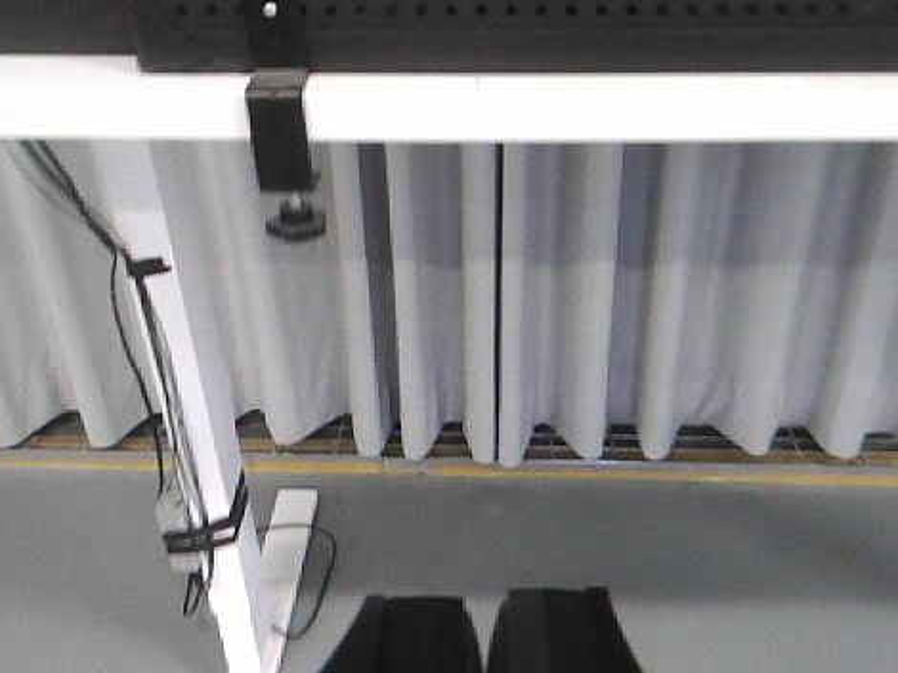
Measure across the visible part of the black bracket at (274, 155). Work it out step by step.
Physical size ≈ 2.9 cm
Edges: (255, 158), (309, 151)
Apparent size = √((309 - 255)² + (158 - 151)²) = 54 px
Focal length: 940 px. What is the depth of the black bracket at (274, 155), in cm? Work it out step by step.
Distance = focal length × physical size / apparent size = 940 × 2.9 / 54 = 50.5 cm
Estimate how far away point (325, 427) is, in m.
1.626
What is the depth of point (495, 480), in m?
1.543
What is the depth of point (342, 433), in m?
1.613
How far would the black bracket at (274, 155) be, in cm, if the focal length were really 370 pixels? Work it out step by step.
Distance = focal length × physical size / apparent size = 370 × 2.9 / 54 = 19.9 cm
